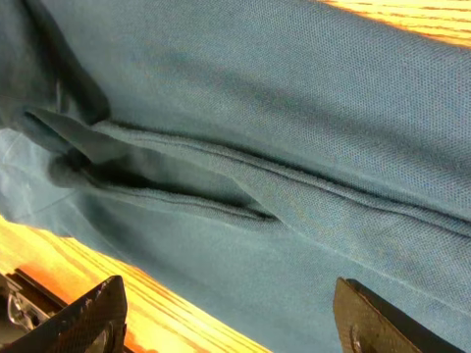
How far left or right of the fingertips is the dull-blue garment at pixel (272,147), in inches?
right by 0.7
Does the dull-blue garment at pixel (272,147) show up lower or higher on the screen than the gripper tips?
Higher.
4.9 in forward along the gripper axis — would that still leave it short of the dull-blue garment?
Nope.
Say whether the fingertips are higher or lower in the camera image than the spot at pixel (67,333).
Higher.
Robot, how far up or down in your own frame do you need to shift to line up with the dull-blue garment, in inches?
up by 0.6
